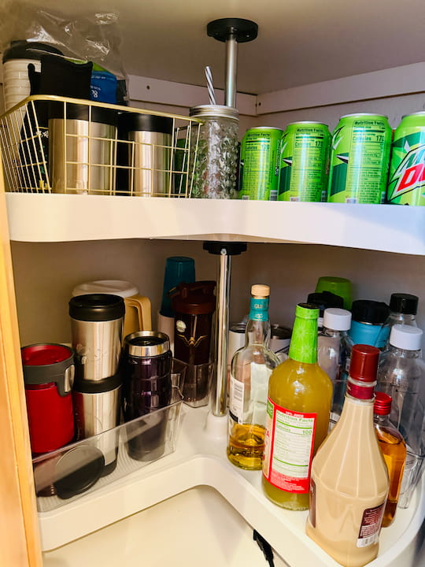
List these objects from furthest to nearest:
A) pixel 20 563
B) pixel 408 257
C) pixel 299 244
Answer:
pixel 299 244, pixel 408 257, pixel 20 563

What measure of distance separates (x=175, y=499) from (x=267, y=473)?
0.27 metres

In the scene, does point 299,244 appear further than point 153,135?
Yes

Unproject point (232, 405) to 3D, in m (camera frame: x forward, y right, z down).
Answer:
(0.76, 0.04, 0.22)

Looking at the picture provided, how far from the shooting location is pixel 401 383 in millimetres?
746

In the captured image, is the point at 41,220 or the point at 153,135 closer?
the point at 41,220

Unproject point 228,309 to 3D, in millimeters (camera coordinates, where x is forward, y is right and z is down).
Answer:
(811, 31, 49)

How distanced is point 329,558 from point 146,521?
0.39 metres

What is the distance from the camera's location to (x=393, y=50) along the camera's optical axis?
0.78 meters

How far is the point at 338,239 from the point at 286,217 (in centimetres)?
9

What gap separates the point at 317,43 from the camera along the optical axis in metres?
0.76

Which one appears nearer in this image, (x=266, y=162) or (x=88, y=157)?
(x=88, y=157)

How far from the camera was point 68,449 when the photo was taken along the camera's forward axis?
66 cm

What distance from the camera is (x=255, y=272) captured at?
1295mm

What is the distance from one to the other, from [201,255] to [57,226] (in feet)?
2.35

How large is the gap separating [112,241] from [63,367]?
18.5 inches

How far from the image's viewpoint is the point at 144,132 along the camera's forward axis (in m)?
0.63

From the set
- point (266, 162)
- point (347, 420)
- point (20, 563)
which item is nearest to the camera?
point (20, 563)

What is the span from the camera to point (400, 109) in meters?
0.88

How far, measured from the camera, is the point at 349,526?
1.81 feet

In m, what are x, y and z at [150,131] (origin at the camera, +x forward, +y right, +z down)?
(0.63, -0.09, -0.23)

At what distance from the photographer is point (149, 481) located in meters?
0.73

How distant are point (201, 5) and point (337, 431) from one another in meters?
0.65
